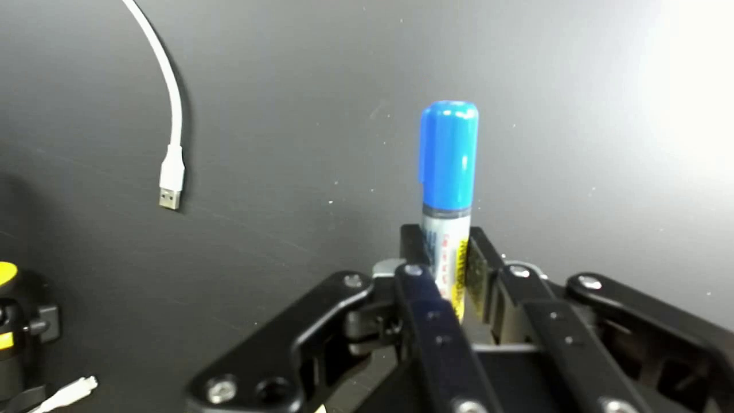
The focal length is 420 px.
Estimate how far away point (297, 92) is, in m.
0.273
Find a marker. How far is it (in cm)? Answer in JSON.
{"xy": [449, 119], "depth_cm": 14.1}
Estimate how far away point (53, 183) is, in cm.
27.3
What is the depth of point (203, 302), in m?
0.281
